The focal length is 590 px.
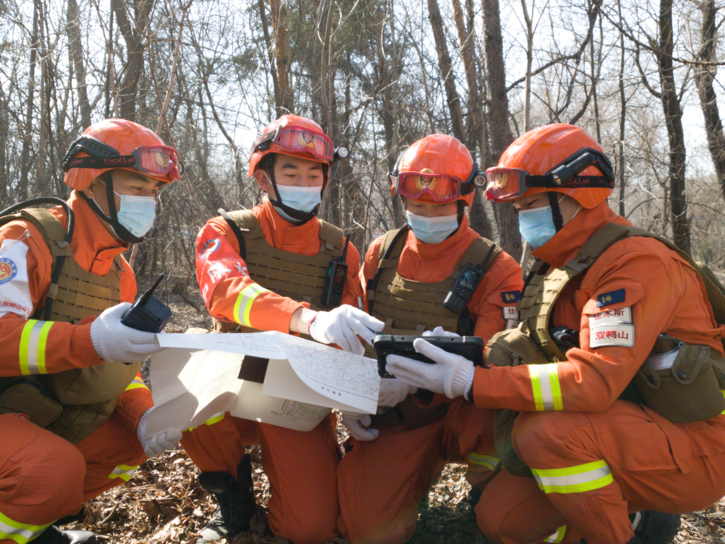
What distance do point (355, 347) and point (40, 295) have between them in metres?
1.53

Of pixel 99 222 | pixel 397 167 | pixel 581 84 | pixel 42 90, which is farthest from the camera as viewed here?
pixel 581 84

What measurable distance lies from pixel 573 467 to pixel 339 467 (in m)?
1.47

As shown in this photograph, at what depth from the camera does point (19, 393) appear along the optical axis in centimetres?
264

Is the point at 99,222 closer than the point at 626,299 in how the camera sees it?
No

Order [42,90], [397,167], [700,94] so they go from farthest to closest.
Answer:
[700,94] → [42,90] → [397,167]

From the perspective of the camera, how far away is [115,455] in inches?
122

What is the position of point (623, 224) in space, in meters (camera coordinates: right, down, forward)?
(1.28, -0.24, 2.98)

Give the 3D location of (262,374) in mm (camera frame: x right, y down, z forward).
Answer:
(-493, 501, 2879)

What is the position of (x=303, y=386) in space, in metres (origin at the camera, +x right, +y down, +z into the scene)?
(-0.27, 0.52, 2.66)

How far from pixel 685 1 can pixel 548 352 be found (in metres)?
10.6

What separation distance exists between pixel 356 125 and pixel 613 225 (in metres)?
7.25

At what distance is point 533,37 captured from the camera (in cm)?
609

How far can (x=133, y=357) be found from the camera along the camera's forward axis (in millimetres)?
2500

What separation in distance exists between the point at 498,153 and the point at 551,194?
4558 mm

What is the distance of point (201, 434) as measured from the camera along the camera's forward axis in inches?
129

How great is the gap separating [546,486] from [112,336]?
194 centimetres

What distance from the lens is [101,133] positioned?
9.86ft

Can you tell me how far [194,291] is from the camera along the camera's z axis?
11036 millimetres

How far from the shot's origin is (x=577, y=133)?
2.91 metres

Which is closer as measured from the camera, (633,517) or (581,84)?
(633,517)

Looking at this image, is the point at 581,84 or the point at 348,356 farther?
the point at 581,84

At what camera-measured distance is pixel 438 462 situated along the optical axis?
3.54 meters
